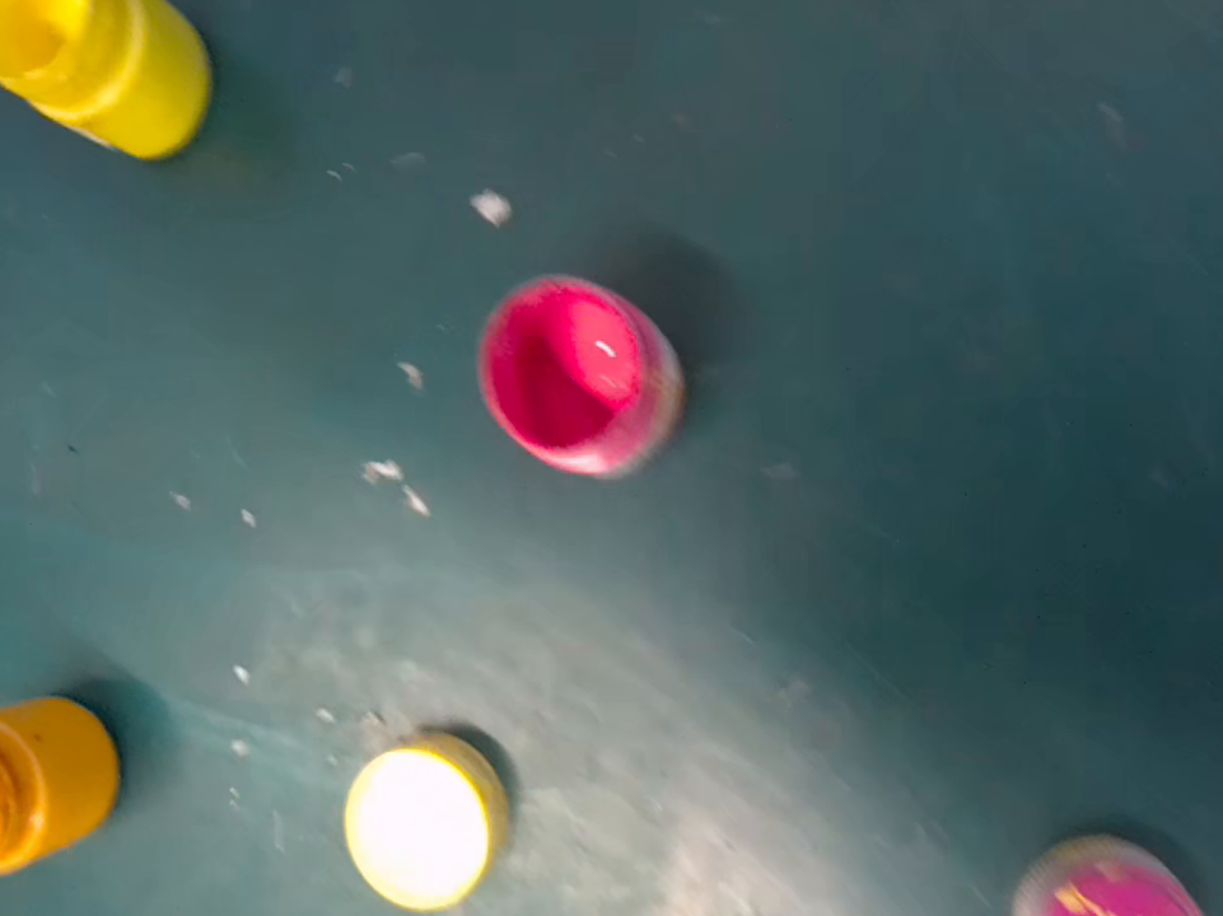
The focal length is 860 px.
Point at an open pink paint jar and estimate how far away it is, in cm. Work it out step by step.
Pixel: (579, 373)
Edge pixels: (523, 446), (635, 308)
Apparent size = sqrt((635 - 523)^2 + (446 - 308)^2) = 178 px
Real size ≈ 3.2 cm
Distance from the camera = focal length * real size / apparent size = 860 * 3.2 / 178 = 15.5 cm
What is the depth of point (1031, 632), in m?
0.174
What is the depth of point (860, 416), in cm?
17.7
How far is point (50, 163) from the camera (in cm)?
20.4
